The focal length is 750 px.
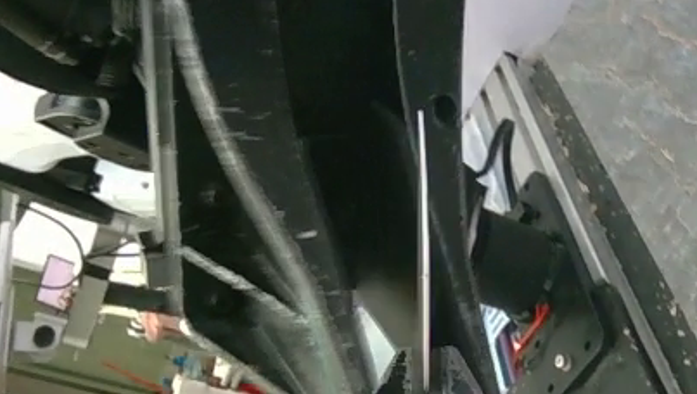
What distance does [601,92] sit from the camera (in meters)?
0.548

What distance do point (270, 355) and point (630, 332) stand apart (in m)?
0.291

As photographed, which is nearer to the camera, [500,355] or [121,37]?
[121,37]

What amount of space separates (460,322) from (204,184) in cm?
7.2

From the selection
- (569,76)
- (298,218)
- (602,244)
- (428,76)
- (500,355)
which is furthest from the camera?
(569,76)

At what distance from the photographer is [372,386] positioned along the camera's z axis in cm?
15.1

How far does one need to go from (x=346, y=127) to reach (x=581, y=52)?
457 mm

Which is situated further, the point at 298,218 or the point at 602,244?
the point at 602,244

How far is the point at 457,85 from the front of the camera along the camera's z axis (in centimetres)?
18.9

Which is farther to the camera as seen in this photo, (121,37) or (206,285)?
(121,37)

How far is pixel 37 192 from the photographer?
1.807 ft

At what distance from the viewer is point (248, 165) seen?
0.542 ft

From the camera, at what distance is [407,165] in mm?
182

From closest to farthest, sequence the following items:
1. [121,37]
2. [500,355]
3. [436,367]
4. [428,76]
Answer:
[436,367] < [428,76] < [121,37] < [500,355]

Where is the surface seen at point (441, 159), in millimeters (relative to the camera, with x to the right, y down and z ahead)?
(23, -9, 181)

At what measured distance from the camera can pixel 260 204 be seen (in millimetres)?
164

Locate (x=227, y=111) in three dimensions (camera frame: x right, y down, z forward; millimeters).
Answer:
(-25, -18, 167)

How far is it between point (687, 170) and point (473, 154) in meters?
0.318

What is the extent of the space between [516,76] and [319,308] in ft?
1.945

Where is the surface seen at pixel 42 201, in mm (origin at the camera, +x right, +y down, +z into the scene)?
(-215, 5, 561)

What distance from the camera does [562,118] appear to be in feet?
1.930

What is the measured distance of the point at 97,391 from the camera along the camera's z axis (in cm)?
365.4

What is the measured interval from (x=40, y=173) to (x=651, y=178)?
0.407 meters
